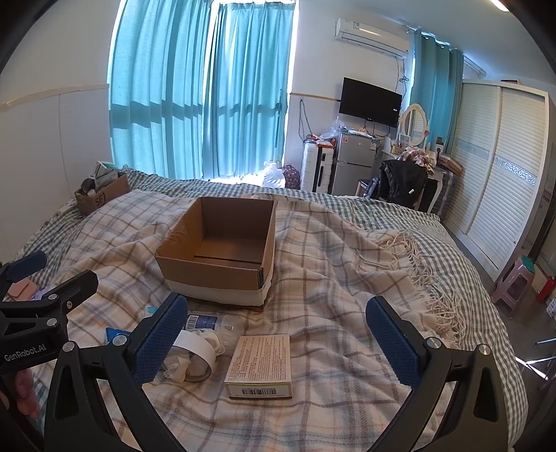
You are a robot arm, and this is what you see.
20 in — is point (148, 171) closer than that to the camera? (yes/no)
no
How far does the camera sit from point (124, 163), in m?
About 1.02 m from the camera.
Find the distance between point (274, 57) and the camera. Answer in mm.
Depth: 1849 mm.
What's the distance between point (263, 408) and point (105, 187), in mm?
825 mm or so.
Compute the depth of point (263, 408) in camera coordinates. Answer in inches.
Looks like 7 in.
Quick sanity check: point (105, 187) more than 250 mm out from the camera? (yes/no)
yes
